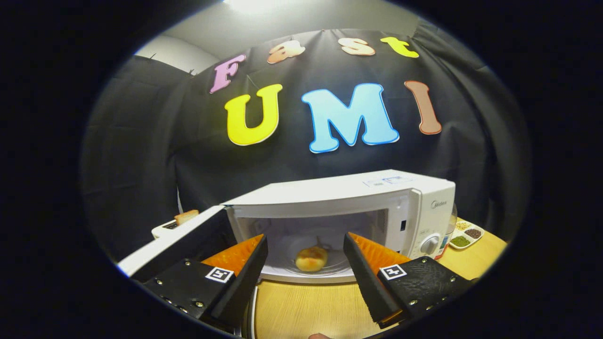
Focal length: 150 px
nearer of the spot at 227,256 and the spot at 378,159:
The spot at 227,256.
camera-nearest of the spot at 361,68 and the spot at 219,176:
The spot at 361,68.
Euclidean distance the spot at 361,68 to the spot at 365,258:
0.77 m.
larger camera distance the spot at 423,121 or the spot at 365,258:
The spot at 423,121.
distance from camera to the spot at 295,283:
0.26 m.
